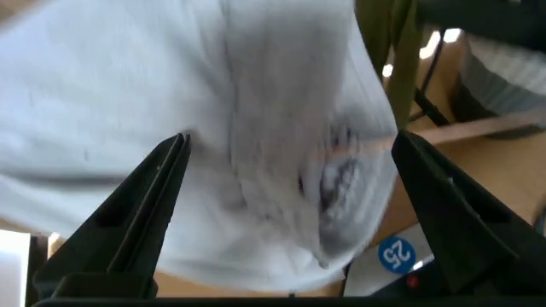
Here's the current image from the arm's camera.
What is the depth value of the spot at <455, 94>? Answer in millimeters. 1136mm.
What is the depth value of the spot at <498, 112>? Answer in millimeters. 919mm.
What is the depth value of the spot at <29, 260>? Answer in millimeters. 1315mm.
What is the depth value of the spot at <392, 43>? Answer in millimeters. 586mm.
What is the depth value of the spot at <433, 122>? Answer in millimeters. 1165mm.
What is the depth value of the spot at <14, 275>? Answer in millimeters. 1286mm.
